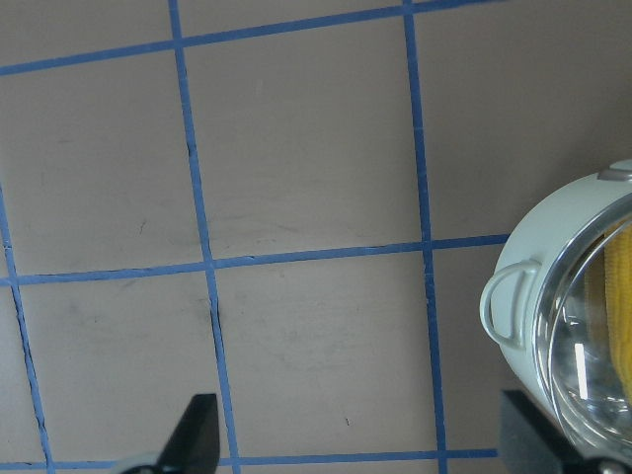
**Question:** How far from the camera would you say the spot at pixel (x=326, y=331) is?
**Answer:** 0.502 meters

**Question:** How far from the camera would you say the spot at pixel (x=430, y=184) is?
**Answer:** 0.470 meters

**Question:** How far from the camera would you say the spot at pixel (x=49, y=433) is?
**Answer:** 0.557 meters

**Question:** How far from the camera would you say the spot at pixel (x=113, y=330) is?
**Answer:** 0.529 meters

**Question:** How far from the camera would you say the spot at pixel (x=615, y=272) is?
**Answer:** 0.386 meters

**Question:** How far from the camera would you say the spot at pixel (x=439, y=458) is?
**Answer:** 0.508 meters

